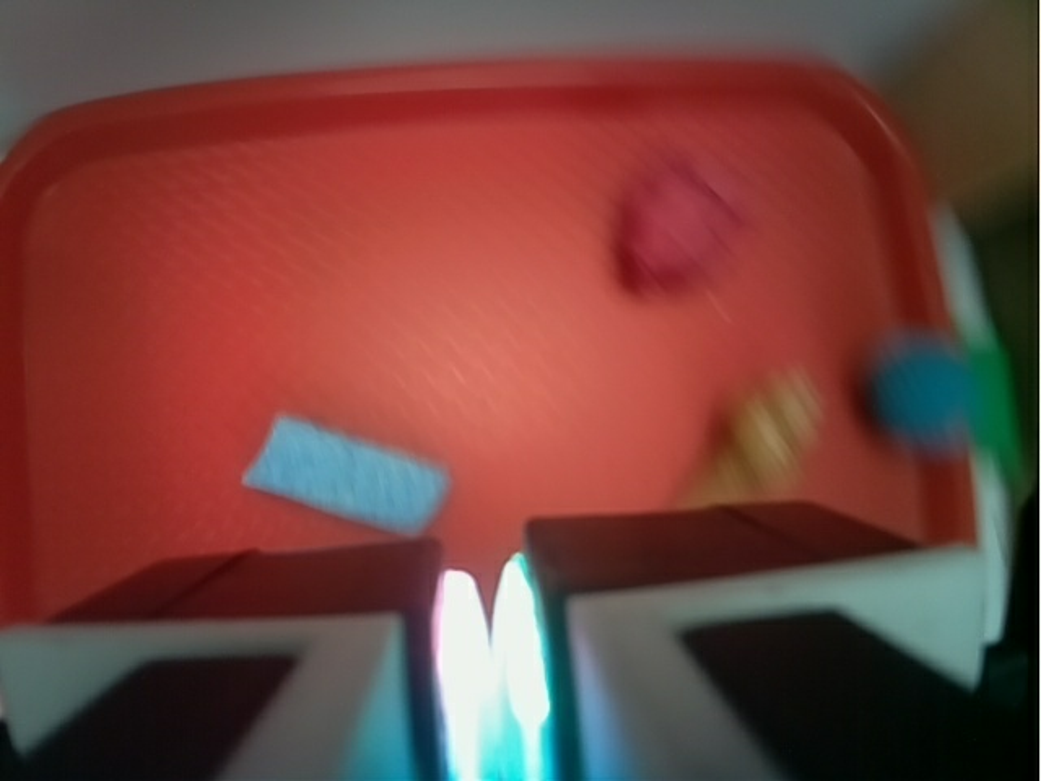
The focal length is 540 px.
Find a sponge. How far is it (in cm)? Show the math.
Position in the image: (352, 479)
Edges: (262, 449), (438, 507)
Apparent size = √((438 − 262)² + (507 − 449)²) = 185 px
Physical size ≈ 6.6 cm
Distance = focal length × physical size ÷ apparent size = 540 × 6.6 ÷ 185 = 19.3 cm
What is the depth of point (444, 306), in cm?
20.3
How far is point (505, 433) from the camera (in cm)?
20.2
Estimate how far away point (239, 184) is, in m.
0.20
